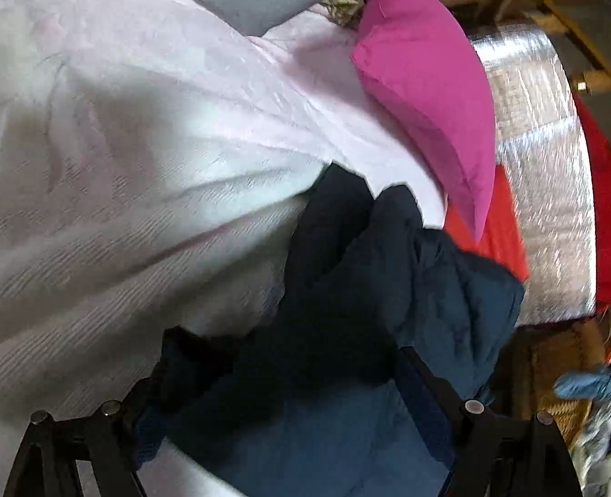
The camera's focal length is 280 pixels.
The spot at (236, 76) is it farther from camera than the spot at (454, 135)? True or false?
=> False
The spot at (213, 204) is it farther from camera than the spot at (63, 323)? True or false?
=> True
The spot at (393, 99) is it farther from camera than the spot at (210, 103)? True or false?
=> True
